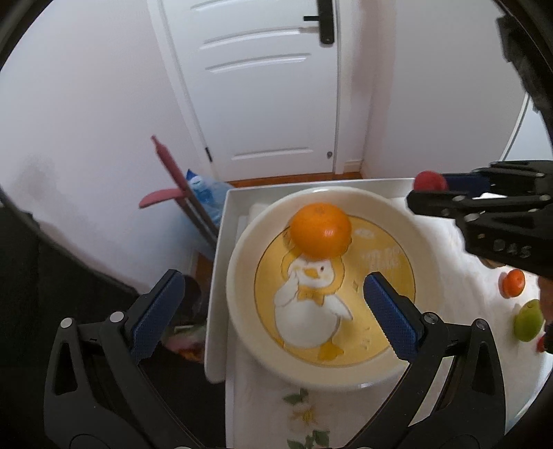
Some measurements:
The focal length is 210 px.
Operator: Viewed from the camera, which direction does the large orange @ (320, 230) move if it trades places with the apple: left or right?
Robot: right
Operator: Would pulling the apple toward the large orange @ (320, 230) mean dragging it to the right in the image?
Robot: no
